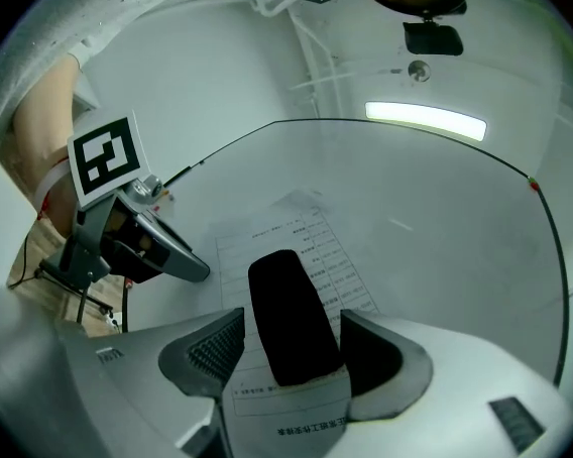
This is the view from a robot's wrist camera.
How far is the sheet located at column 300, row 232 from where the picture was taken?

197 millimeters

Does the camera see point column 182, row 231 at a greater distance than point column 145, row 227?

yes

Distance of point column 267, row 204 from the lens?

260 millimeters

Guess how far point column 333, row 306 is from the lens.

127 millimeters

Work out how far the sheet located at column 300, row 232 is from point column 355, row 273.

86 millimeters

